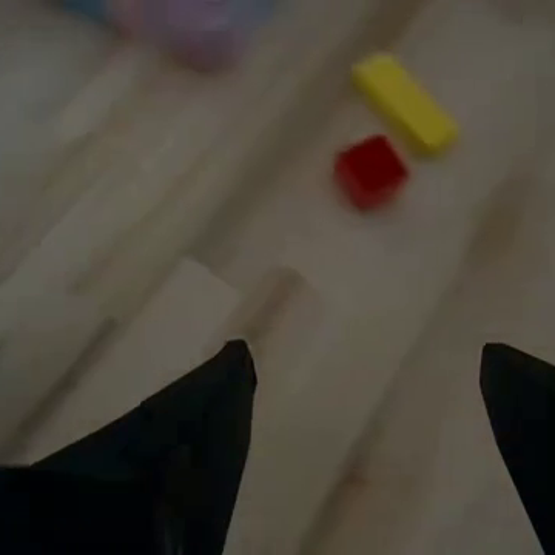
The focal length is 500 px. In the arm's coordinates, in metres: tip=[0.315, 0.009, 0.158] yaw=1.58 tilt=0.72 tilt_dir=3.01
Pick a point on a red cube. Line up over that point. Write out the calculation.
Red cube: at (370, 170)
Where the gripper would land: (312, 428)
Error right in the image ≈ 0.028 m
Error up in the image ≈ 0.138 m
Image right, in the arm's axes = (cos(yaw), sin(yaw)) = (cos(1.58), sin(1.58)) = (-0.009, 1.000)
Image up, in the arm's axes = (-sin(yaw), cos(yaw)) = (-1.000, -0.009)
Move = error right * image right + error up * image up = 0.028 * (-0.009, 1.000) + 0.138 * (-1.000, -0.009) = (-0.138, 0.027) m
New position = tip + move = (0.315, 0.009) + (-0.138, 0.027) = (0.177, 0.036) m
Length of the move = sqrt((-0.138)^2 + 0.027^2) = 0.141 m
Lined up already (within 0.02 m)? 0.141 >= 0.02, so no
